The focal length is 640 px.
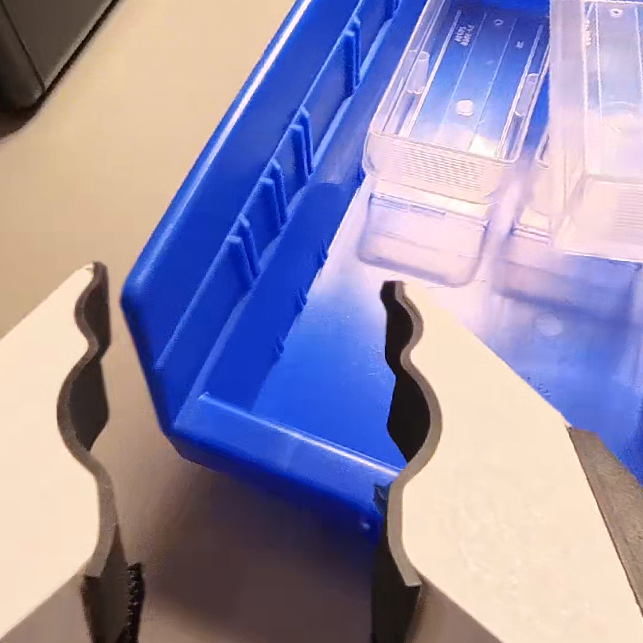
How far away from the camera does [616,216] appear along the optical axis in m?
0.196

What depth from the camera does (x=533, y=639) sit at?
0.067 m

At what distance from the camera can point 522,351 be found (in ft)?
0.823

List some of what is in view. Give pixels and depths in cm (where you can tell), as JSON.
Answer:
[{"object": "blue bin", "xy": [319, 107], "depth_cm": 22.3}, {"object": "clear drawers", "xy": [460, 66]}]

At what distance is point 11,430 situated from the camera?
85mm

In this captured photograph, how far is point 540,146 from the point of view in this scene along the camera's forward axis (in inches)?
11.67
